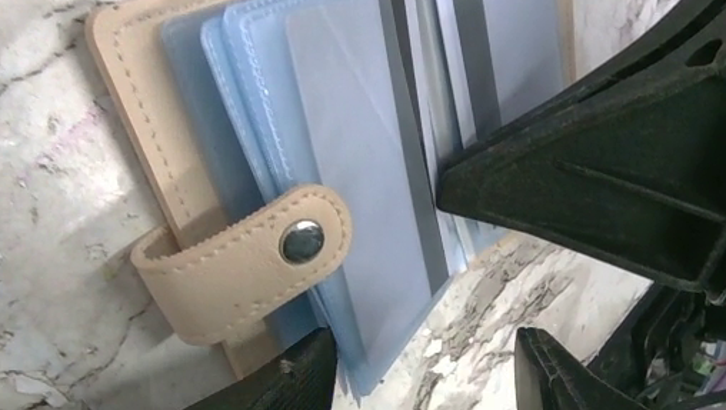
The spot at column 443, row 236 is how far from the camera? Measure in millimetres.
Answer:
190
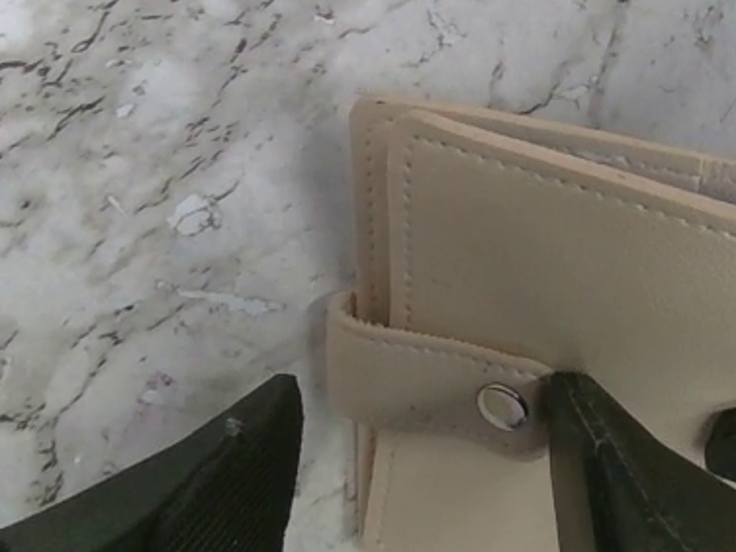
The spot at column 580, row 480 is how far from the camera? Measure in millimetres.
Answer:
106
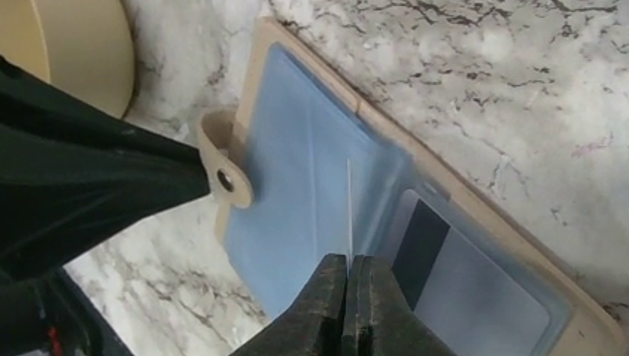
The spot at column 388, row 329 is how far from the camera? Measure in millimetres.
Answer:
95
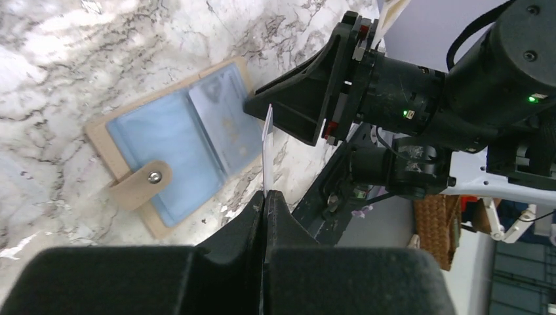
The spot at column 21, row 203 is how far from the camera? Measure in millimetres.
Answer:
165
